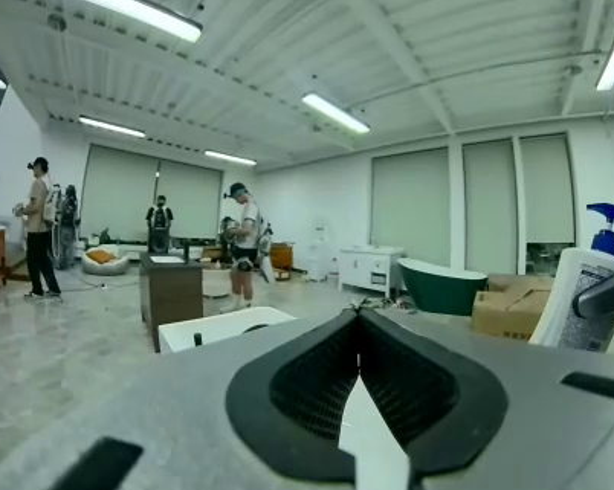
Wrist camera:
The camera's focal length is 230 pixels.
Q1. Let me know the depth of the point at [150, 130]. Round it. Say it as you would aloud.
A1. three hundred ninety-seven centimetres

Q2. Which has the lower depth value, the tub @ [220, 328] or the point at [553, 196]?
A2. the tub @ [220, 328]

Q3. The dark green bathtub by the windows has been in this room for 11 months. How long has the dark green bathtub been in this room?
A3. 11 months

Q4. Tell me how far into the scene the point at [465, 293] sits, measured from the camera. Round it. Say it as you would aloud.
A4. two hundred fifty-one centimetres

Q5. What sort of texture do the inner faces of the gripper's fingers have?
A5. They have a dark, bumpy, grid-like texture.

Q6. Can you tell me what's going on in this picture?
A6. A black gripper is in the foreground of a bright, white-walled room where a few people wearing headgear and backpack-like gear are standing among various furnishings.

